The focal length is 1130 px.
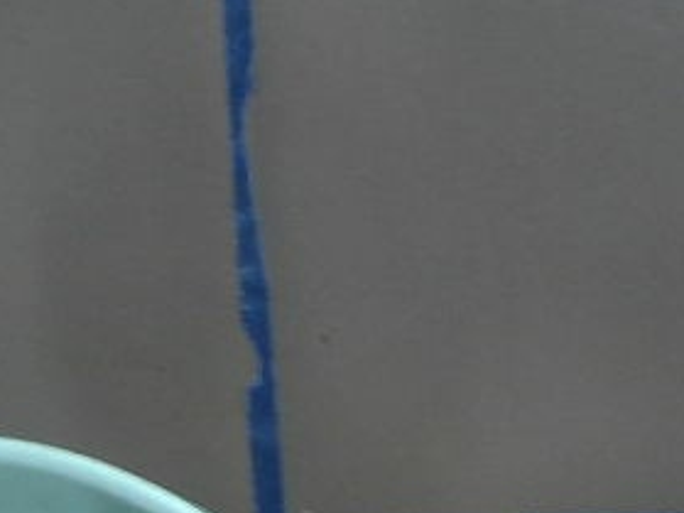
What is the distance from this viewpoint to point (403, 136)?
1.073 feet

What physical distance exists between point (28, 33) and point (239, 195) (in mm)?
95

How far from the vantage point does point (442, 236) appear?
320 millimetres

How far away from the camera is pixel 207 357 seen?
0.343 meters

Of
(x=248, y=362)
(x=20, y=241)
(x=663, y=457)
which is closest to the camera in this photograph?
(x=663, y=457)

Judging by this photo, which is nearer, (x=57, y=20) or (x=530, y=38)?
(x=530, y=38)

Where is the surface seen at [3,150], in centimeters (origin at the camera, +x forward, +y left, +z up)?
(37.6, 11.1, 3.4)

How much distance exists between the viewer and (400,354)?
0.321m

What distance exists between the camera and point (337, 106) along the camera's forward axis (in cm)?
33.5

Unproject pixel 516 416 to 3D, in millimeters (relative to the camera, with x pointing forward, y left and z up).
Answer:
(308, -48, -44)

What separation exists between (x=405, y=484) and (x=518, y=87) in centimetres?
11.5

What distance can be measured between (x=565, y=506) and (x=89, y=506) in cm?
15.8

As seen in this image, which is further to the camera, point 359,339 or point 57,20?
point 57,20

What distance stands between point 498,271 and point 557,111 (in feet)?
0.152

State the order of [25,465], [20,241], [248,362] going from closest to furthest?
1. [25,465]
2. [248,362]
3. [20,241]

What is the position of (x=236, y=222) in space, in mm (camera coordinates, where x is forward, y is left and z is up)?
(343, 32, 10)

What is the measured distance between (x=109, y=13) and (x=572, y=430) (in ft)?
0.638

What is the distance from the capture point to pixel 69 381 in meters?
0.359

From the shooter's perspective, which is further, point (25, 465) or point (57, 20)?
point (57, 20)

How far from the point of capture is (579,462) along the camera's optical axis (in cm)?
30.1

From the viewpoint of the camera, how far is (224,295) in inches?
13.49

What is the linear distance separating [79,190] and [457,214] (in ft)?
0.409

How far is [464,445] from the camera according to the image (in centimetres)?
31.2
